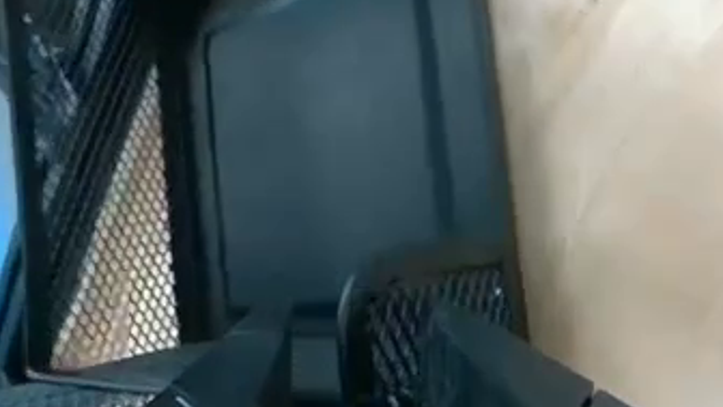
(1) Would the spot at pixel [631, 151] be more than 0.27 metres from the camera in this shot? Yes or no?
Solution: No
